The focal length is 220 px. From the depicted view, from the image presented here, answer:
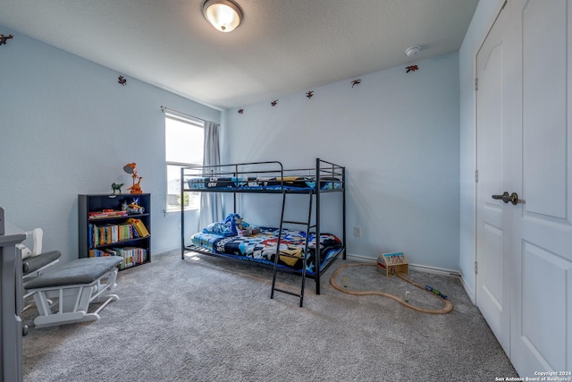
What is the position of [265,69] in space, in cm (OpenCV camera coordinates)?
(-26, -159, 284)

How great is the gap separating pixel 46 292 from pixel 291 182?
2.26 metres

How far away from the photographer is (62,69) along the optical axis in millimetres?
2453

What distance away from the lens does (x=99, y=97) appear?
9.02ft

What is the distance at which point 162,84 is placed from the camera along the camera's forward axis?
3.26 meters

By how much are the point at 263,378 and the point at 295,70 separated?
10.2 ft

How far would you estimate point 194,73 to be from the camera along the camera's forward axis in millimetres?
2943

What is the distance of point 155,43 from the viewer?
2.31m

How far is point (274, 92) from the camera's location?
3.54 metres

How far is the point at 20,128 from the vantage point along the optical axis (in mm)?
2209

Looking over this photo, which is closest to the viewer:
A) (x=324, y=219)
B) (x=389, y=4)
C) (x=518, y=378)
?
(x=518, y=378)

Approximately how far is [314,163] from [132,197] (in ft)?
8.83

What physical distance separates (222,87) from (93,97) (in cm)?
162

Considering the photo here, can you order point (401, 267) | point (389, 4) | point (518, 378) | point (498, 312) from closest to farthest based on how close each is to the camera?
point (518, 378), point (498, 312), point (389, 4), point (401, 267)

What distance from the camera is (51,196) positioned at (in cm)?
240

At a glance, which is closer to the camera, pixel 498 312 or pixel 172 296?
pixel 498 312

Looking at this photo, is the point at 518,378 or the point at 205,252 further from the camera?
the point at 205,252

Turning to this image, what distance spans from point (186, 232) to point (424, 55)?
4262 mm

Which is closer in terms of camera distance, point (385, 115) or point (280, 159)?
point (385, 115)

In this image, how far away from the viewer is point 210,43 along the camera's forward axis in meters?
2.31

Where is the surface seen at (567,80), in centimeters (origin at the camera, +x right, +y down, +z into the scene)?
(113, -44, 87)

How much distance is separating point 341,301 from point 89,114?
3572 millimetres

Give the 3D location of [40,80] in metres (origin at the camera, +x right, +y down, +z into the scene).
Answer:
(-2.62, -1.17, 2.32)
